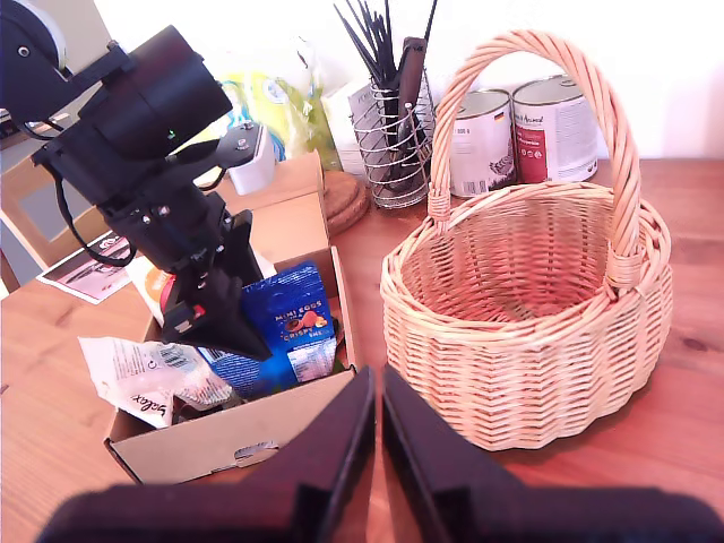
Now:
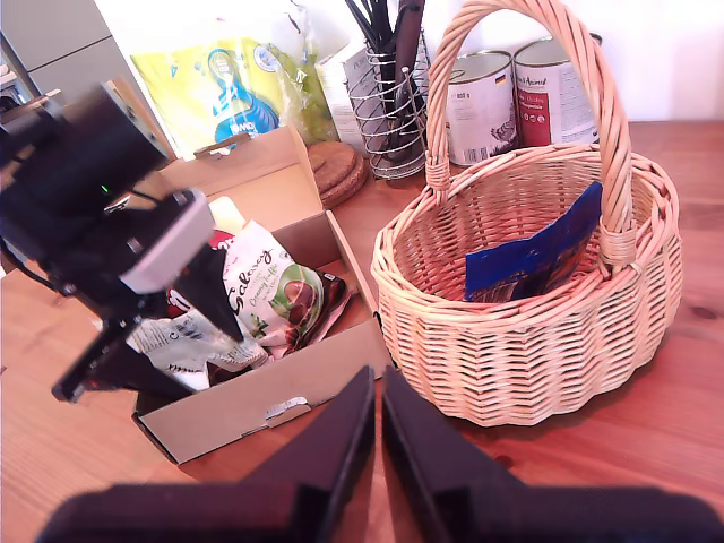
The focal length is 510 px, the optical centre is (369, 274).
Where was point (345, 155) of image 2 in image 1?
[348, 184]
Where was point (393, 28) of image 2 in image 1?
[397, 66]
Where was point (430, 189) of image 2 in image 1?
[431, 219]
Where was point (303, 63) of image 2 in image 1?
[310, 97]
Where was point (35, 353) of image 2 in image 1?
[37, 372]
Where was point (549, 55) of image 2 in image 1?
[546, 95]
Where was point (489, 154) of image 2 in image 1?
[487, 187]
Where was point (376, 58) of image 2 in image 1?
[380, 93]
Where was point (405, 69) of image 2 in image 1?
[408, 105]
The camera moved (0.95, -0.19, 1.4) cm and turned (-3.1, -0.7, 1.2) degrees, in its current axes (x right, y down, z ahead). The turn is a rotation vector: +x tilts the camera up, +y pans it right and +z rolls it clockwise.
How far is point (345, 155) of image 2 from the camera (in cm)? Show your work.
Match in image 1: (348, 184)
Lens distortion: small
Without the rotation = (348, 184) rotated by (3.1, 0.7, -1.2) degrees = (352, 156)
Shift in x = 352 - 345 = 7 px, too small to triangulate
Estimated depth ≈ 74.3 cm
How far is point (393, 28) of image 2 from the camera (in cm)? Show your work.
Match in image 1: (397, 66)
Lens distortion: small
Without the rotation = (397, 66) rotated by (3.1, 0.7, -1.2) degrees = (399, 32)
Shift in x = 399 - 393 = 6 px, too small to triangulate
Estimated depth ≈ 66.2 cm
